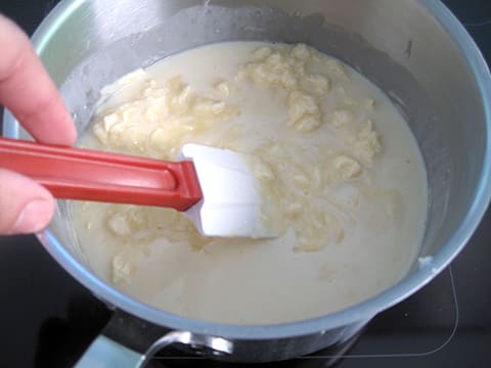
The white spatula head at (228, 194) lies at roughly 0.49 m from the camera.
